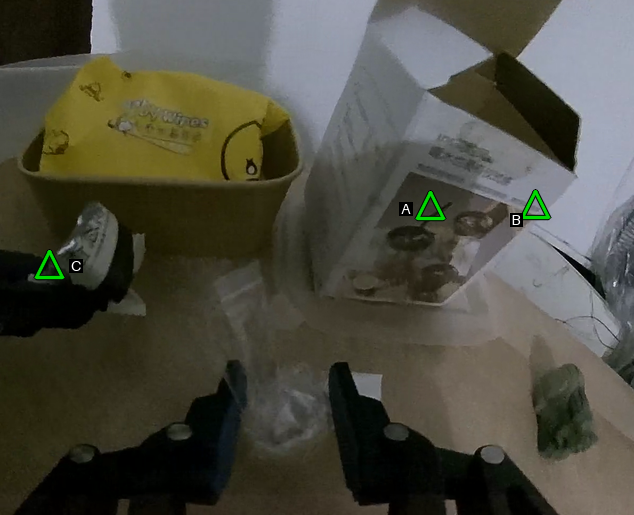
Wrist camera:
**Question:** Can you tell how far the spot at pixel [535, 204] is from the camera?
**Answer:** The depth is 12.4 centimetres.

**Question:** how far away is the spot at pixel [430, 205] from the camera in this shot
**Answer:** Depth: 12.8 centimetres.

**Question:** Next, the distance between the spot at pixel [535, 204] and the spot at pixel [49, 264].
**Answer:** Just about 20.0 centimetres.

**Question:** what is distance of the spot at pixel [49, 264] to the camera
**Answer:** 8.8 centimetres, roughly.

